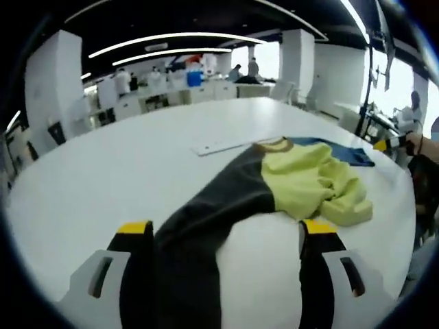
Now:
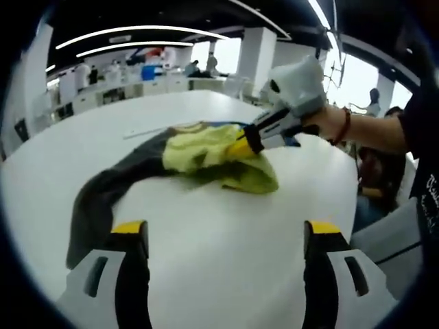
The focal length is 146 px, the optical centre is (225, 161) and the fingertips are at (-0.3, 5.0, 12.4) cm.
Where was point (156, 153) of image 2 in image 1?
[254, 179]
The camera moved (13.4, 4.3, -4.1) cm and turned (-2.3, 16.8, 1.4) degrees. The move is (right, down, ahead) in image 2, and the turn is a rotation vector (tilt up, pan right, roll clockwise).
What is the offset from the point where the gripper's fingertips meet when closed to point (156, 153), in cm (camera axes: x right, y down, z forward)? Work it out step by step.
In image 1: (254, 179)
Lens distortion: too large to triangulate
Estimated depth ~ 31.3 cm
Right of the camera ~ -15.9 cm
Down from the camera ~ -2.0 cm
Offset = (right, down, depth) - fingertips = (-15.9, -2.0, 31.3) - (-0.3, 5.0, 12.4) = (-15.6, -7.0, 18.9) cm
Between the fingers? no
